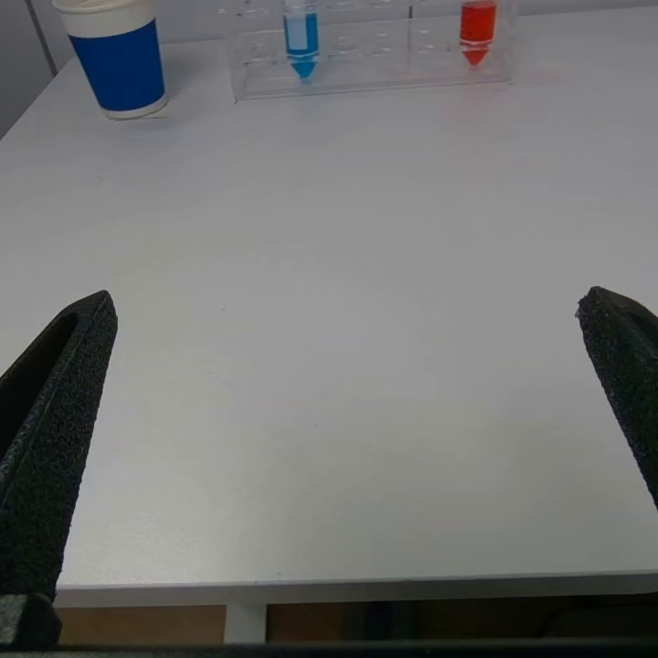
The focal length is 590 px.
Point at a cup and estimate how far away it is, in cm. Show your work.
Pixel: (129, 71)
Endpoints: (79, 60), (159, 50)
Size in pixels = √((159 - 79)² + (60 - 50)²) = 81 px
Real size ≈ 6.5 cm
Distance = focal length · real size / size in pixels = 590 · 6.5 / 81 = 47.3 cm
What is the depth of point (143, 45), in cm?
48.3
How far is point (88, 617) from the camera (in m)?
0.244
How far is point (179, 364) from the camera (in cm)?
30.5
